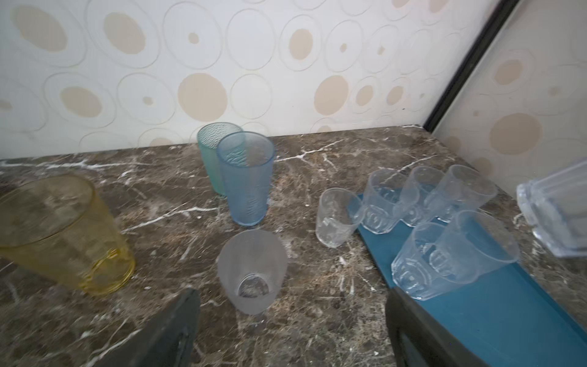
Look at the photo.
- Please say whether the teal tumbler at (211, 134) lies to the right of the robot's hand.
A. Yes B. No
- B
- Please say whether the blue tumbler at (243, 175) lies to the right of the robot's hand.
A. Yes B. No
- B
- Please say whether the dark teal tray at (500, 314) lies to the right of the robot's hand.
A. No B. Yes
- B
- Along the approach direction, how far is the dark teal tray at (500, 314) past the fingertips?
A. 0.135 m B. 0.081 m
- A
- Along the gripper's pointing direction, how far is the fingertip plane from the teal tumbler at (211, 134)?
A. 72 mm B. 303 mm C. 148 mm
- B
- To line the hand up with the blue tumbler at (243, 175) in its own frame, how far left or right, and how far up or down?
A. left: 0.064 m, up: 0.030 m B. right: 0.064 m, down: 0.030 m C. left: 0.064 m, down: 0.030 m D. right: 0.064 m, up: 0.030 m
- C
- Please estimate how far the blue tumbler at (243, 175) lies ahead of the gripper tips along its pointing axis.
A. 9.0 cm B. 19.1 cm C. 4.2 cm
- B
